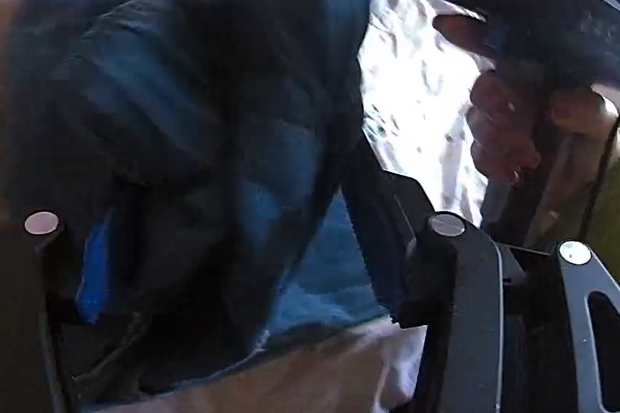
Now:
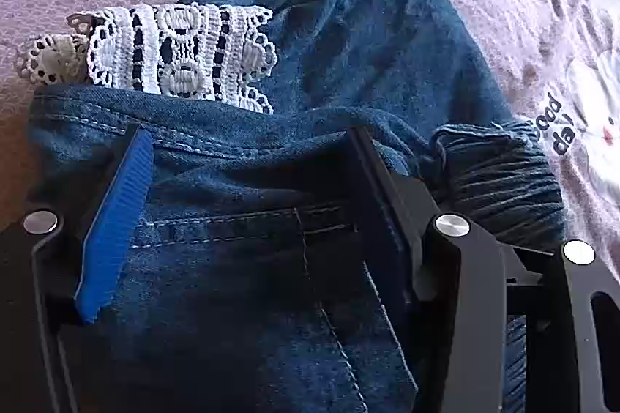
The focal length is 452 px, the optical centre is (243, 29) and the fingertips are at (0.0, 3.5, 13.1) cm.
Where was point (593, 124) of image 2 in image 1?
[406, 135]
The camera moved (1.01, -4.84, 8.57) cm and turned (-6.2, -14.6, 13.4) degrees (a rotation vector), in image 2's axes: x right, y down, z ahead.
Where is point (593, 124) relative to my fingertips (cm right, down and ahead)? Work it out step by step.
In image 1: (406, 135)
Lens distortion: too large to triangulate
Estimated depth ≈ 20.2 cm
Right of the camera ≈ 20.6 cm
Down from the camera ≈ 5.6 cm
Offset = (right, down, depth) − fingertips = (20.6, 5.6, 20.2) − (0.0, 3.5, 13.1) = (20.6, 2.1, 7.1) cm
Would the fingertips close on that exact spot? no
